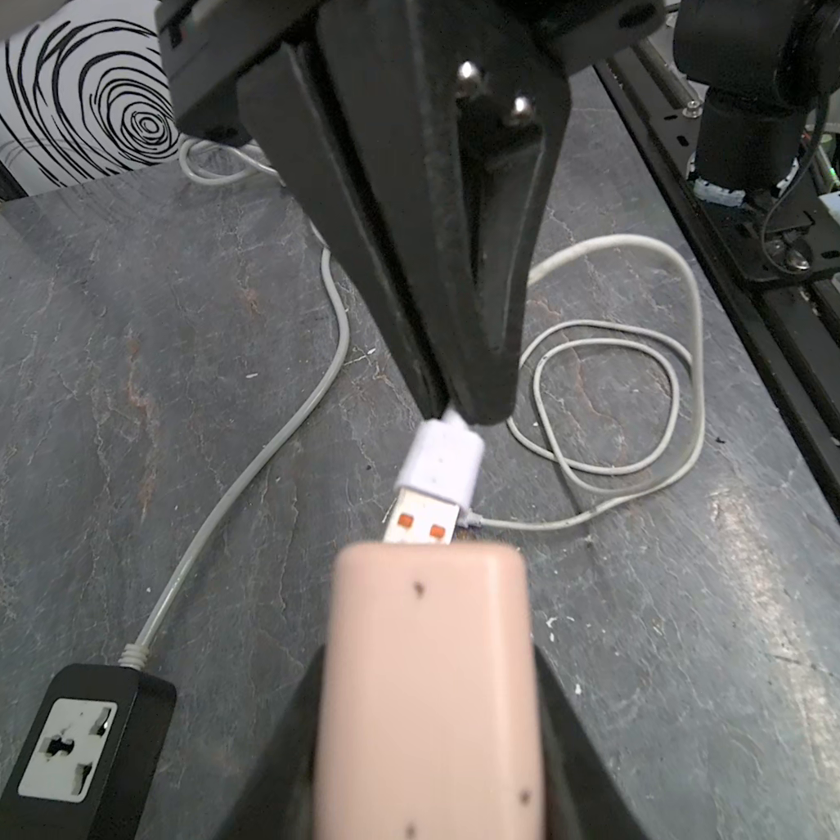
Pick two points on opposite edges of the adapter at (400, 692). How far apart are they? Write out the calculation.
Physical size ≈ 2.6 cm
Opposite edges: (321, 692), (538, 692)
Size in the image = 538 - 321 = 217 px
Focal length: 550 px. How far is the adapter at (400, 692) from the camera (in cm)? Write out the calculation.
Depth = focal length × physical size / size in the image = 550 × 2.6 / 217 = 6.6 cm
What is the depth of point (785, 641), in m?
0.232
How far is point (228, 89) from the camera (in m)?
0.116
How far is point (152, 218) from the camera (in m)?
0.566
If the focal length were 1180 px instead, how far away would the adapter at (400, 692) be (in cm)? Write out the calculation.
Depth = focal length × physical size / size in the image = 1180 × 2.6 / 217 = 14.1 cm
